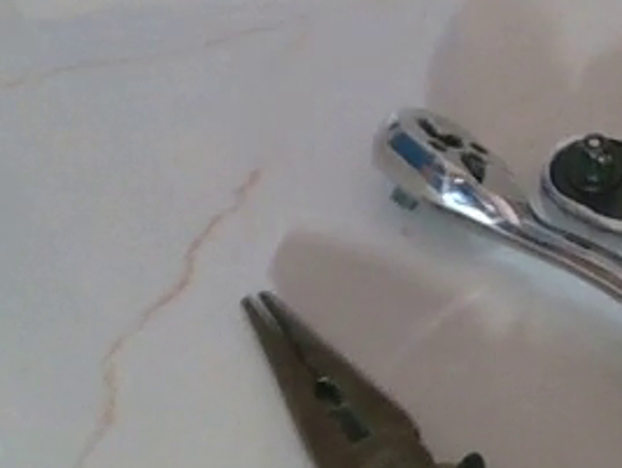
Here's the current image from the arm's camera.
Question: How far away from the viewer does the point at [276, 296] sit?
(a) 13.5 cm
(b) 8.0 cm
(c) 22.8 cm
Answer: (c) 22.8 cm

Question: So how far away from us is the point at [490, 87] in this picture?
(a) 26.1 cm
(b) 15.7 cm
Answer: (a) 26.1 cm

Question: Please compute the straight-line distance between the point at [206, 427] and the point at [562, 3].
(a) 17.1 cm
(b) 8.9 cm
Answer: (a) 17.1 cm

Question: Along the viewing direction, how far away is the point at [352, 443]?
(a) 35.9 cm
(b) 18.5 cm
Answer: (b) 18.5 cm

